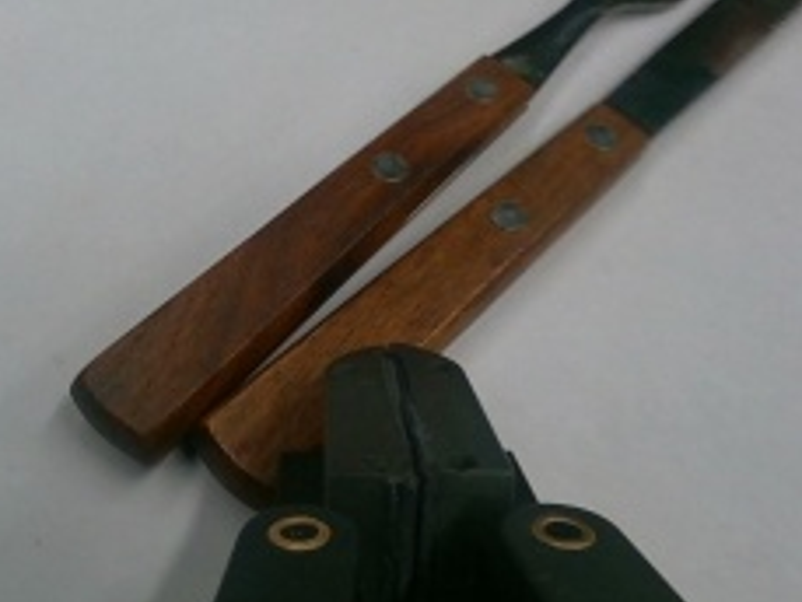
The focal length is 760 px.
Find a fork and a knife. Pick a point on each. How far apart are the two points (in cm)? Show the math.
Fork: pixel (348, 204), depth ≈ 12.2 cm
Knife: pixel (485, 239), depth ≈ 12.1 cm
Gap in the image plane ≈ 2.2 cm
Depth gap = 12.2 − 12.1 = 0.1 cm
Straight-line distance = √(gap in the image plane² + depth gap²) = √(2.2² + 0.1²) = 2.2 cm
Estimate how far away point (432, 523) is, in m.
0.074
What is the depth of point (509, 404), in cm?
12.0
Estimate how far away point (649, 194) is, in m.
0.143
